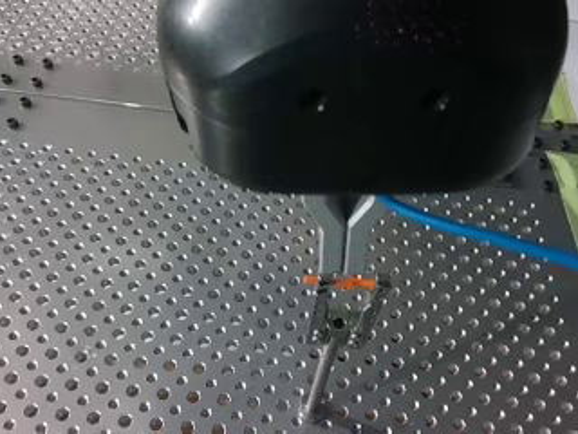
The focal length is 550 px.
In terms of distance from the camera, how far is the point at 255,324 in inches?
15.90

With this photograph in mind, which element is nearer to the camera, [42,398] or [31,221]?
[42,398]

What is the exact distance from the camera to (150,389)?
0.37 m

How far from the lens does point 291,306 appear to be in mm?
420

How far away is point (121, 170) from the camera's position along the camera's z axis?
48.8 centimetres

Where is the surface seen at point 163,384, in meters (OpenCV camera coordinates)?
(-0.085, 0.113, 0.370)

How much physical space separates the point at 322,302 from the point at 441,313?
0.645 feet

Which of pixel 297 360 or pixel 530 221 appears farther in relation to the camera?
pixel 530 221

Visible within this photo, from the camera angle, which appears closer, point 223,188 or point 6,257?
point 6,257

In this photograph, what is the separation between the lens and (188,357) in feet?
1.28

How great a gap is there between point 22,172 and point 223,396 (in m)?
0.27

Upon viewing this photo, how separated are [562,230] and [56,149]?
456 mm

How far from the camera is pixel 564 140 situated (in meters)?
0.56

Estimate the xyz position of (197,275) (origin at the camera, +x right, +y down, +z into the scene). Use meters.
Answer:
(-0.071, 0.046, 0.426)

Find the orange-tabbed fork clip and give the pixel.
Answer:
(345, 299)

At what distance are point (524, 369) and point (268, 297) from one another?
0.20 m

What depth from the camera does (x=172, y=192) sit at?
0.48m

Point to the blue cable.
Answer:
(510, 246)

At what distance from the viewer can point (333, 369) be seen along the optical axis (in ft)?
1.27
